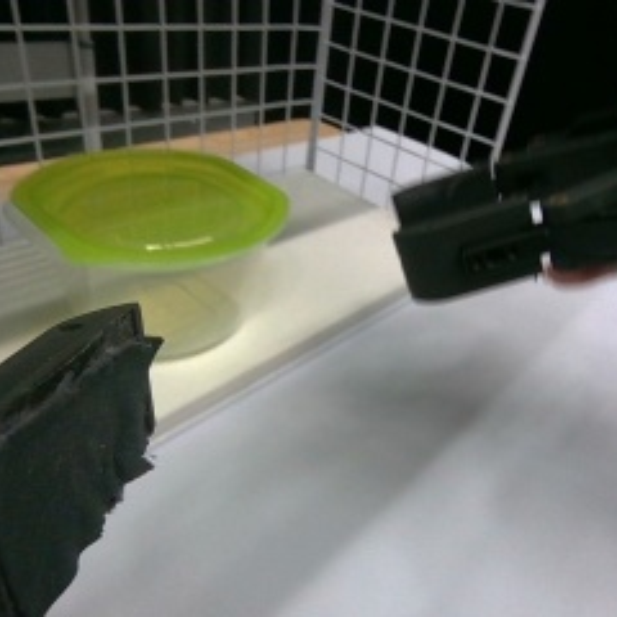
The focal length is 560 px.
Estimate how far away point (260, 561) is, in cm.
19.4
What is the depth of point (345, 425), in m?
0.254
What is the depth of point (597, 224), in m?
0.155
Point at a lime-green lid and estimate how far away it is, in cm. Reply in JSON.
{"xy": [132, 209], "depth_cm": 23.3}
